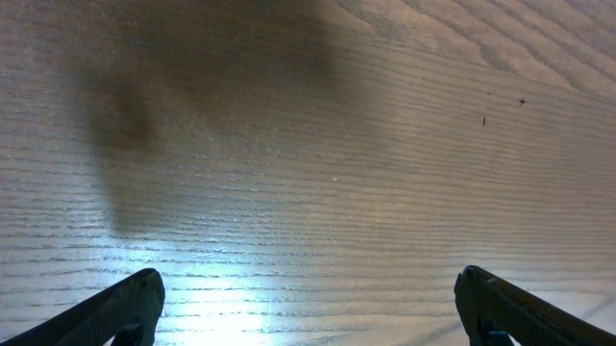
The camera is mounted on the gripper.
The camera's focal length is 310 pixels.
lens-to-surface at <502, 210> distance: 23.2 centimetres.
3D distance between the surface at <150, 41> and the surface at <211, 94>: 3.3 centimetres.
range to the surface at <150, 41>: 13.6 centimetres.
the surface at <541, 161> vs the surface at <249, 315> farther: The surface at <541, 161>.
the surface at <211, 94> distance from viewpoint: 14.8 centimetres.
the surface at <440, 111> depth (from camera): 19.8 centimetres.
